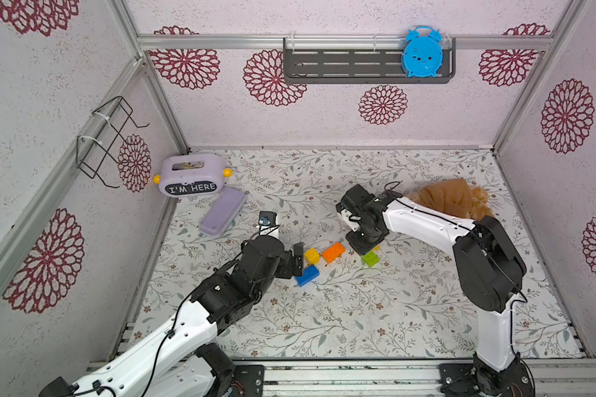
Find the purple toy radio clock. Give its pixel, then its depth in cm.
(197, 174), 104.0 cm
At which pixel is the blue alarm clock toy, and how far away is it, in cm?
(422, 53), 90.4 cm
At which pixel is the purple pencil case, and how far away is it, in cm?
(218, 217), 101.1 cm
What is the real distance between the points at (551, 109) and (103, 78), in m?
1.253
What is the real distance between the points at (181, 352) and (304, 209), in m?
0.619
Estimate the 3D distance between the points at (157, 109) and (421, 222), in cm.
93.7
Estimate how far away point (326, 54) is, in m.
0.972
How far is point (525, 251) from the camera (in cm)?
97.5
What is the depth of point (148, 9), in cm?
88.9
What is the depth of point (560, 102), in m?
0.962
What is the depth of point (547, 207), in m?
1.017
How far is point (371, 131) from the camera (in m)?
1.238
